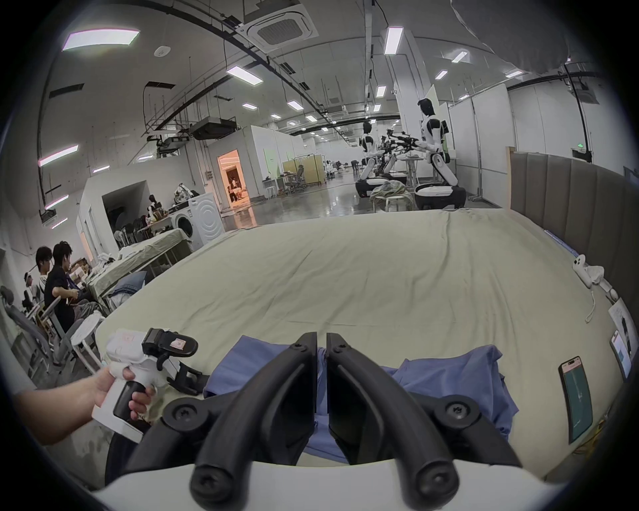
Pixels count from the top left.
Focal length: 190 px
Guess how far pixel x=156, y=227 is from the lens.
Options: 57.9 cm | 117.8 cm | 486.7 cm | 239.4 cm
239.4 cm
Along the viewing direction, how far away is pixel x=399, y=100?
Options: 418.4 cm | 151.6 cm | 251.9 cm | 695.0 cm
418.4 cm
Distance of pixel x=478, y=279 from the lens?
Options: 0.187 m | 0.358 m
0.358 m
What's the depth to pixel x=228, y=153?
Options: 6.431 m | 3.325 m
6.431 m
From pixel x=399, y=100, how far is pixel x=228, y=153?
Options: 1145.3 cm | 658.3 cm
658.3 cm
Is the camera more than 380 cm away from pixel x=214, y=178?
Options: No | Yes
Yes
